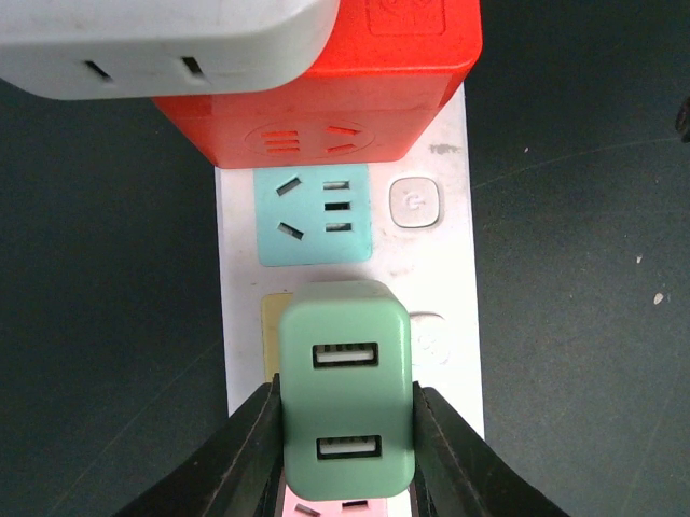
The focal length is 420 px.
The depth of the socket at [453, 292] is 13.0cm.
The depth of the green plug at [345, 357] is 8.3cm.
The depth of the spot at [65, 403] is 14.8cm.
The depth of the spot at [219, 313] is 15.3cm.
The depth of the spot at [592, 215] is 16.4cm.
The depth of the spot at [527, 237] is 16.2cm.
